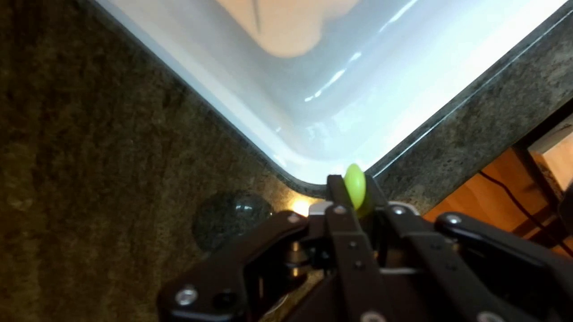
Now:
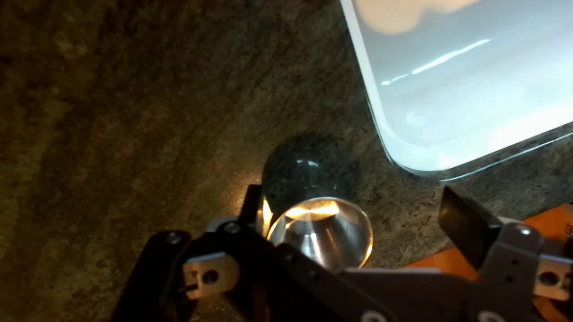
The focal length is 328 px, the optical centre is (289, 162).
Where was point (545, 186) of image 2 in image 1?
[455, 158]
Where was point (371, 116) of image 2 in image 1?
[266, 162]
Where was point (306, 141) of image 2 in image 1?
[222, 200]
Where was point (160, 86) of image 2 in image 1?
[92, 204]
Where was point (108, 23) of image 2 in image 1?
[36, 177]
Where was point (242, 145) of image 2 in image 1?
[174, 222]
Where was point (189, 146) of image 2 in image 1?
[135, 237]
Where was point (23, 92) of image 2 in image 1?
[5, 243]
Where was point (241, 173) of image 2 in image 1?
[185, 241]
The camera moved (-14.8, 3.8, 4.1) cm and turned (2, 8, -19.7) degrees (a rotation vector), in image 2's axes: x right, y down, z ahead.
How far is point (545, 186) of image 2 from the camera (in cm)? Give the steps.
Match in image 1: (455, 158)
Lens distortion: small
Corrected for the turn = (455, 158) rotated by (-2, -8, 19.7) degrees = (392, 215)
Shift in x = 392 - 545 = -153 px
Pixels from centre = 392 - 289 = 103 px
Depth = (focal length * move right - pixels from centre * move ahead) / shift = (328 * (-14.8) - 103 * 4.1) / (-153) = (-4854.4 - 422.3) / (-153) = -5276.7 / (-153) = 34.5 cm
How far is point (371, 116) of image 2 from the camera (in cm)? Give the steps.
Match in image 1: (266, 162)
Lens distortion: small
Corrected for the turn = (266, 162) rotated by (-2, -8, 19.7) degrees = (220, 158)
Shift in x = 220 - 371 = -151 px
Pixels from centre = 220 - 289 = -69 px
Depth = (focal length * move right - pixels from centre * move ahead) / shift = (328 * (-14.8) - (-69) * 4.1) / (-151) = (-4854.4 - (-282.9)) / (-151) = -4571.5 / (-151) = 30.3 cm
